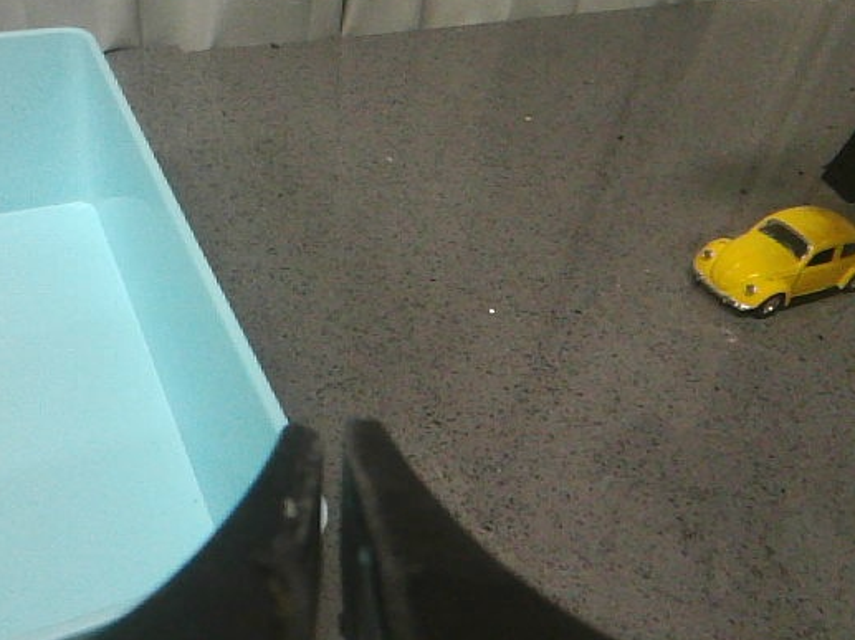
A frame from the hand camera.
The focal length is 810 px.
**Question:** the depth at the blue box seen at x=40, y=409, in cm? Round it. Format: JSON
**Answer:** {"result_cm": 35}

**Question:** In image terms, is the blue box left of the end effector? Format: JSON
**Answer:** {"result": true}

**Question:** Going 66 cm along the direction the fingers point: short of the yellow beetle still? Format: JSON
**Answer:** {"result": false}

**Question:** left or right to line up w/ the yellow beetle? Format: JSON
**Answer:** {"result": "right"}

